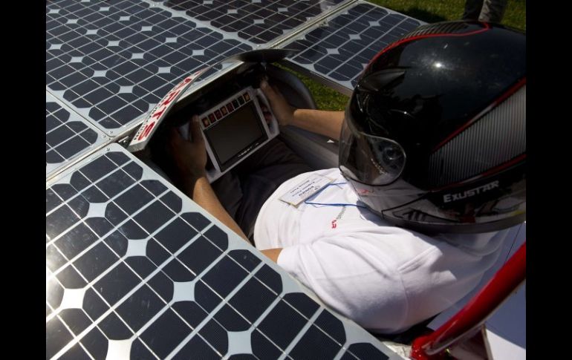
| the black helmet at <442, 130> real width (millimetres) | 256 |
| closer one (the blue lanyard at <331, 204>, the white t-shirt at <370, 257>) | white t-shirt |
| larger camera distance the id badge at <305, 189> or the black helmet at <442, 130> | id badge |
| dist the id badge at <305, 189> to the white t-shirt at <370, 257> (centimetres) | 27.9 |
